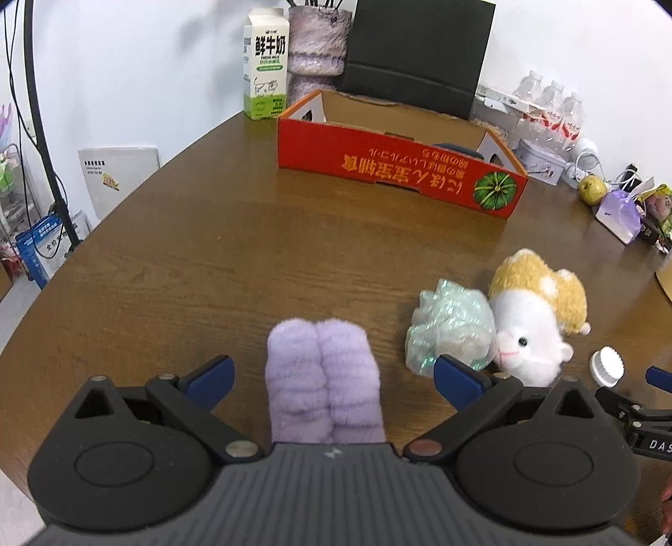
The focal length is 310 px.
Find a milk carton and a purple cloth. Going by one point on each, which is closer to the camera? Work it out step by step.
Milk carton: pixel (267, 27), depth ≈ 42.0 cm
Purple cloth: pixel (323, 378), depth ≈ 15.2 cm
Depths: 15.2 < 42.0
Answer: purple cloth
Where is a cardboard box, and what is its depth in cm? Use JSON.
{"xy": [365, 139], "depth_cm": 34.6}
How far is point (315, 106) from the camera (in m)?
0.484
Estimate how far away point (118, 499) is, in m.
0.035
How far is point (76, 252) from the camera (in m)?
0.248
